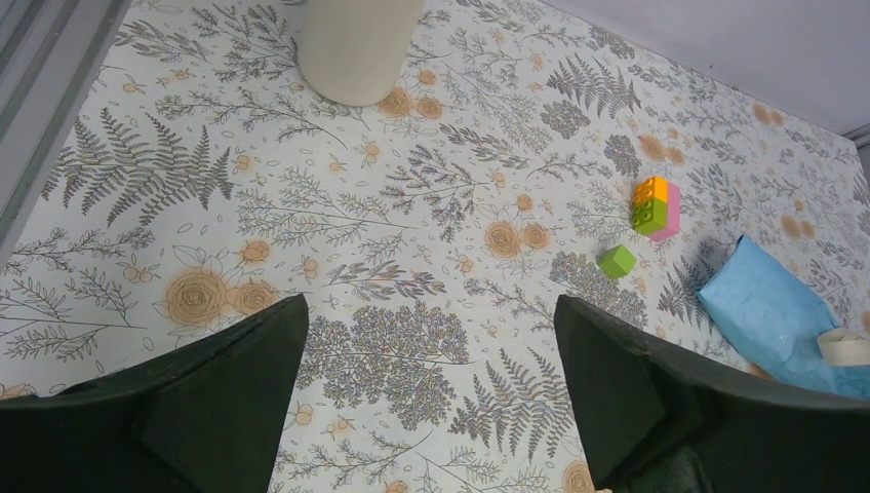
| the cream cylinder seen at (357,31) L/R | left |
